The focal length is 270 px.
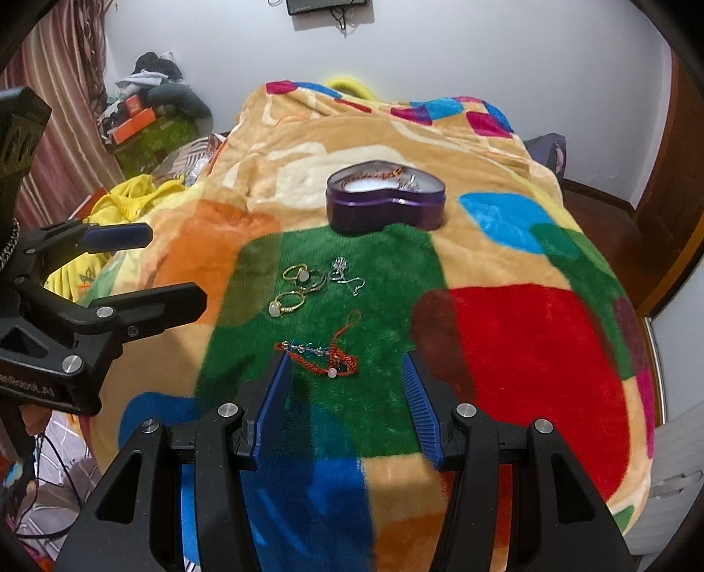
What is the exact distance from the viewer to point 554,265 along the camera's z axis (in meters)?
0.17

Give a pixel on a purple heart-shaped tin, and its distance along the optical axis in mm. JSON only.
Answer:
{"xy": [385, 202], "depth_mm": 198}

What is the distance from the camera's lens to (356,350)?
0.14 metres

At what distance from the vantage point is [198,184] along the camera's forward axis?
0.848 feet

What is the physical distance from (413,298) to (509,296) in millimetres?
64

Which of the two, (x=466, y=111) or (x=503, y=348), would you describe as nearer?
(x=503, y=348)

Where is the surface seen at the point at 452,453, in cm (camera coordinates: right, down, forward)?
(3.1, 4.5, 6.1)

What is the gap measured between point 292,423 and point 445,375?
0.08m

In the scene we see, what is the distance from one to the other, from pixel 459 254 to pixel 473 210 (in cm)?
8.1

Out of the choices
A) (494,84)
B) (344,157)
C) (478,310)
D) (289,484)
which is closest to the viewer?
(289,484)

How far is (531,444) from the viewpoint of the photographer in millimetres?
56

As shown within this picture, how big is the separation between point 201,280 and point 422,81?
1.44m

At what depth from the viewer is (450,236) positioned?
203 mm

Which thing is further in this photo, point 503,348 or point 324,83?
point 324,83

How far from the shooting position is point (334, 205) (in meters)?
0.20

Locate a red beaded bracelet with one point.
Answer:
(322, 356)

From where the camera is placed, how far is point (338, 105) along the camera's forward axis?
55.3cm

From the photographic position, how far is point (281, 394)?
0.315 ft

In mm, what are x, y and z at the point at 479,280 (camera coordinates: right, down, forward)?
(89, -7, 162)
